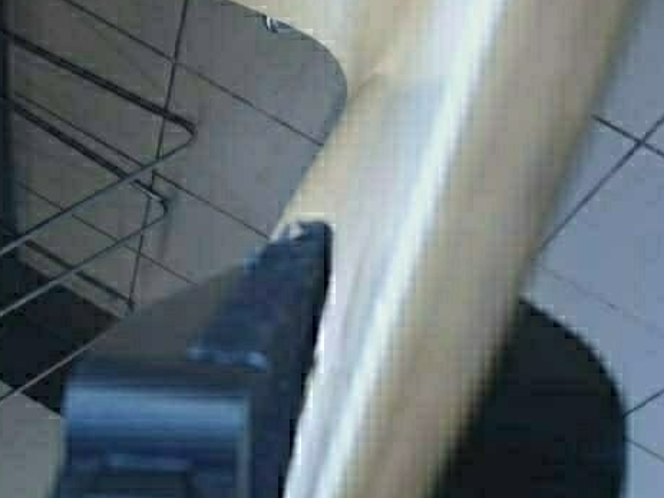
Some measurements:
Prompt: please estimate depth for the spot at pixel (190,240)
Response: 1.48 m

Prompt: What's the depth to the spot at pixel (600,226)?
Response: 1.13 m

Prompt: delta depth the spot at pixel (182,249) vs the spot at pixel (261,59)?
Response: 0.38 m

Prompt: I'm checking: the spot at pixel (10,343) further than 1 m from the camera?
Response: yes

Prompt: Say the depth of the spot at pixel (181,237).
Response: 1.48 m

